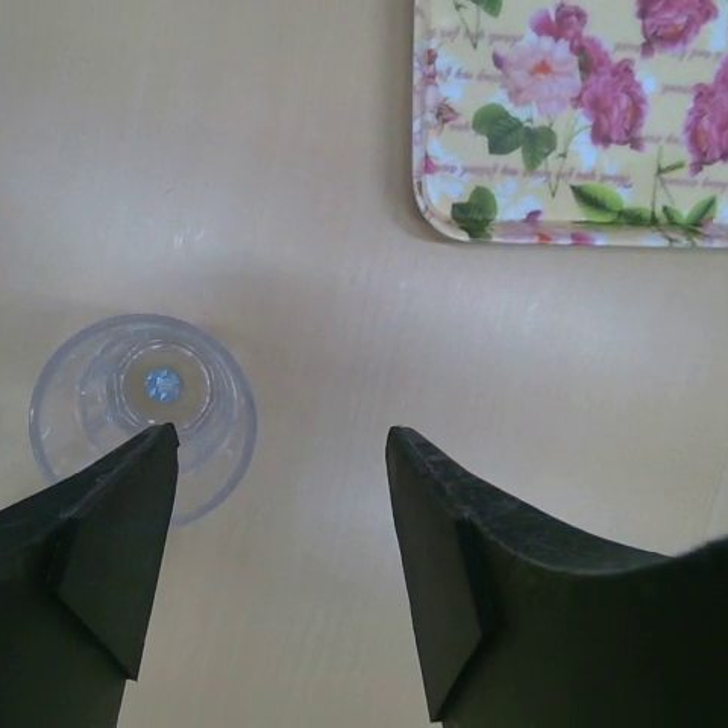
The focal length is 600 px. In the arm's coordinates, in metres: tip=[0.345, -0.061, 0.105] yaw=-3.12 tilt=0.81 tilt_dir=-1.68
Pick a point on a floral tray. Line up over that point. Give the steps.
Floral tray: pixel (608, 122)
Going straight down, the gripper lands at: (259, 390)
Error right in the picture ≈ 0.146 m
Error up in the picture ≈ 0.110 m
Picture right, in the arm's axes = (cos(yaw), sin(yaw)) = (cos(-3.12), sin(-3.12)) = (-1.000, -0.022)
Picture up, in the arm's axes = (-sin(yaw), cos(yaw)) = (0.022, -1.000)
Move = error right * picture right + error up * picture up = 0.146 * (-1.000, -0.022) + 0.110 * (0.022, -1.000) = (-0.144, -0.113) m
Goal = tip + move = (0.345, -0.061) + (-0.144, -0.113) = (0.201, -0.174) m
Length of the move = sqrt((-0.144)^2 + (-0.113)^2) = 0.183 m
Lined up before the move (within 0.02 m)? 0.183 >= 0.02, so no
